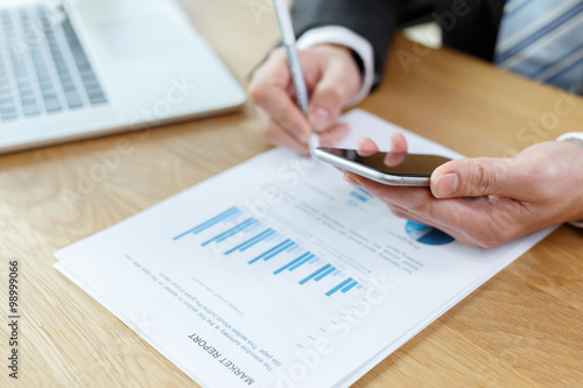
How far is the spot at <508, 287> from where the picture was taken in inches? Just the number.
26.9
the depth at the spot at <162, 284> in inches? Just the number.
26.3
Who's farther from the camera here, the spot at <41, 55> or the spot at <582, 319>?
spot at <41, 55>
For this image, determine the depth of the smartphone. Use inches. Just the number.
26.8
